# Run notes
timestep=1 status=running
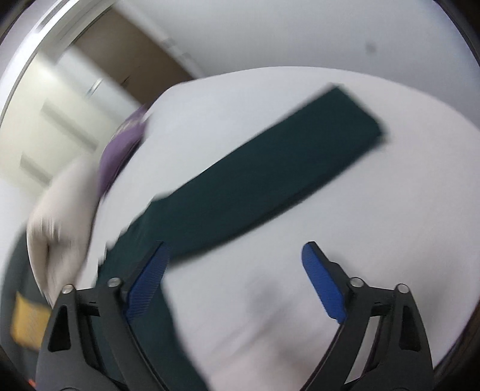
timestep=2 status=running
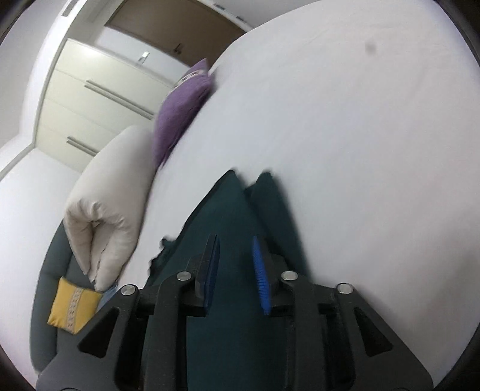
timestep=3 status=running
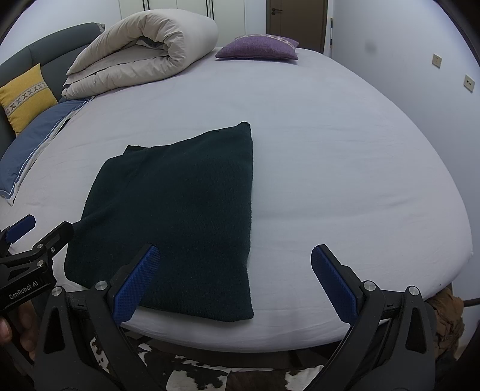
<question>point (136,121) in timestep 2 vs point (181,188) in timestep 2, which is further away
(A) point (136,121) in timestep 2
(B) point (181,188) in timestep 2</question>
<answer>A</answer>
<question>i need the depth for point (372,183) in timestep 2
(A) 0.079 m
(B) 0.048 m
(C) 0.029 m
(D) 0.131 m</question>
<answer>A</answer>
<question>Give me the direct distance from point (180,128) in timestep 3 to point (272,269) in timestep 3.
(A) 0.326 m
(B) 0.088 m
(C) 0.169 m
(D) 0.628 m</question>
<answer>A</answer>
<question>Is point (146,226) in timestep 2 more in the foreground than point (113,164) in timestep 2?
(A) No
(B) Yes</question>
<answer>B</answer>
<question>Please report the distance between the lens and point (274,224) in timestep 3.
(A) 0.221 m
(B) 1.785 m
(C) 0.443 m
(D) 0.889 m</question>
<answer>A</answer>
